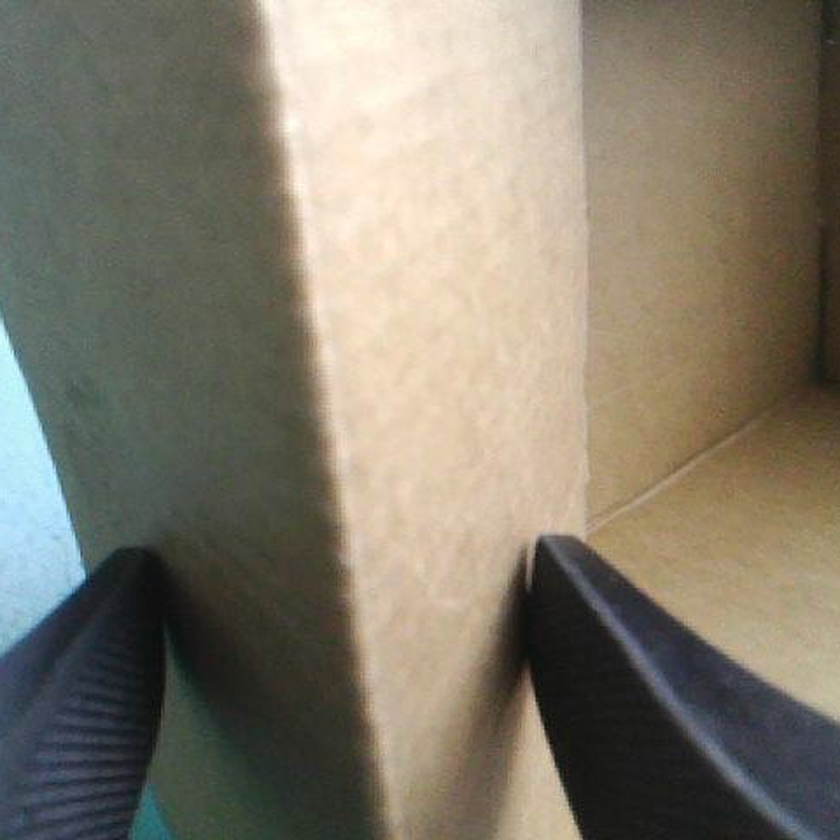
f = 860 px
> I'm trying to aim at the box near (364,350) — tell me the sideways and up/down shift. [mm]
right by 0 and up by 47
